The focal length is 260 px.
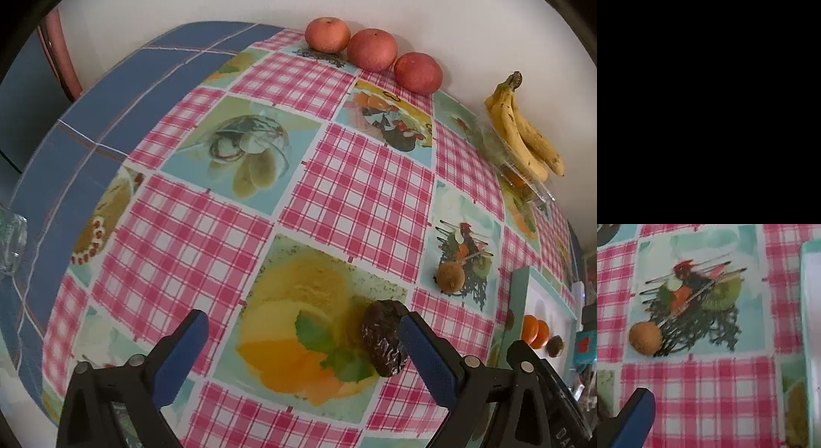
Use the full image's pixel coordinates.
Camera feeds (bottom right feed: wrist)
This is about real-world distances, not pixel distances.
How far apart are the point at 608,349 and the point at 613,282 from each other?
6.6cm

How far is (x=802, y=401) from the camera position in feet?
0.540

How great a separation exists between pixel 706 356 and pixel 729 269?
74mm

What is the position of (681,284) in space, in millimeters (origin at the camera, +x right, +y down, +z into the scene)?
(-24, -43, 219)

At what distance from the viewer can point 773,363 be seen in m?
0.178

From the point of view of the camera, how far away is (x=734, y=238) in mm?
218

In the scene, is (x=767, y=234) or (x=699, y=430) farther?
(x=767, y=234)

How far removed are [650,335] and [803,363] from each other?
11.0 cm

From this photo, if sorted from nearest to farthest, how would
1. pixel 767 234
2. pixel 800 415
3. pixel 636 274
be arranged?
pixel 800 415, pixel 767 234, pixel 636 274

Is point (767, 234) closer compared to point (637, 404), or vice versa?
point (637, 404)

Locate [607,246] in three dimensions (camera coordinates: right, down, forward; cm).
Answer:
(-11.1, -9.3, 25.8)

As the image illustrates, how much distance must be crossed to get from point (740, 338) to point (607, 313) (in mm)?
125

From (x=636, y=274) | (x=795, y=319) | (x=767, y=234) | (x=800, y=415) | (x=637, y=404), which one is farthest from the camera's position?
(x=636, y=274)

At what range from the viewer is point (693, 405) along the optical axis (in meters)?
0.183

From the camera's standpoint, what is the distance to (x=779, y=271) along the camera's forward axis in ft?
0.653

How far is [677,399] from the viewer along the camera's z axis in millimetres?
188

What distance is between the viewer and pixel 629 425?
0.092 metres

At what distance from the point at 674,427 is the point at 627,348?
0.076 m

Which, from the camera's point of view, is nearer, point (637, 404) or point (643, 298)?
point (637, 404)

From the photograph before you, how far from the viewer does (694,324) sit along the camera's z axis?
204mm

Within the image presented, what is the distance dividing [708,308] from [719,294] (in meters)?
0.014

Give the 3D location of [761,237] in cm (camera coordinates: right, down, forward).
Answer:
(4.3, -8.5, 21.1)

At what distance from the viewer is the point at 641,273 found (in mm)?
233
